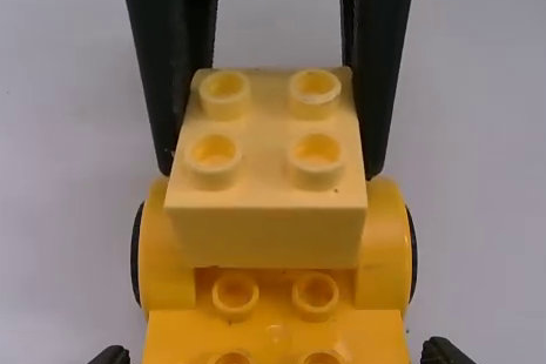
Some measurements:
Can I get the width of the paler yellow block (mm)? A rough figure will do.
31 millimetres
How far away from the viewer does the paler yellow block sit (mm)? A rough figure will do.
76 millimetres
